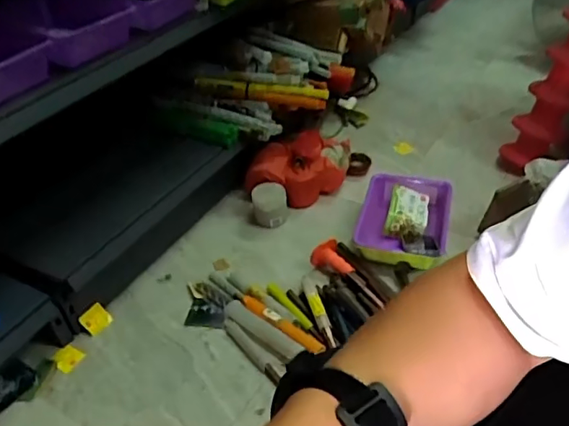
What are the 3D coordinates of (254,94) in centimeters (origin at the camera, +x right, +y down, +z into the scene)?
(-8.9, -35.4, 163.2)

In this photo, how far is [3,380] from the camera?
1.08 metres

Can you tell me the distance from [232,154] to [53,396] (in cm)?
74.1

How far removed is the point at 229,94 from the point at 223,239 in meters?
0.47

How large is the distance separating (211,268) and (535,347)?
42.26 inches

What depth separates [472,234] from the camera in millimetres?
1325

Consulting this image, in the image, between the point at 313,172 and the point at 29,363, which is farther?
the point at 313,172

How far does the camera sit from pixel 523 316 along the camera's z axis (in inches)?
14.03

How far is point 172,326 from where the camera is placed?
1160 millimetres

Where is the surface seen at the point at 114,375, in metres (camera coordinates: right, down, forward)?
(-0.337, 0.324, 1.065)

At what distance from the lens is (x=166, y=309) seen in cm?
119.8

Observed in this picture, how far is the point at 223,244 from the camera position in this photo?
4.657 feet

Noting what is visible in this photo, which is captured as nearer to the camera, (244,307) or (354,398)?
(354,398)

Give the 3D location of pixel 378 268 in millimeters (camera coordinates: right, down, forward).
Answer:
(227, 136, 1292)

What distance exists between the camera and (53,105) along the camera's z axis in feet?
4.06

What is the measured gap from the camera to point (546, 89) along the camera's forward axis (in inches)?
55.12

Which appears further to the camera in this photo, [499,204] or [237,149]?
[237,149]

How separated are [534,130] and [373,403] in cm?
136.0

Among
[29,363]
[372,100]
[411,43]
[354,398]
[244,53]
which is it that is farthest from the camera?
[411,43]

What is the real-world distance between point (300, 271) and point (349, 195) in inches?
11.46

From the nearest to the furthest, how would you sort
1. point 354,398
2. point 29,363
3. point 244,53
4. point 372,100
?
1. point 354,398
2. point 29,363
3. point 244,53
4. point 372,100

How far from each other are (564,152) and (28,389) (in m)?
1.33

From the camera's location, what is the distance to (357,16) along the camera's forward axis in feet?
6.17
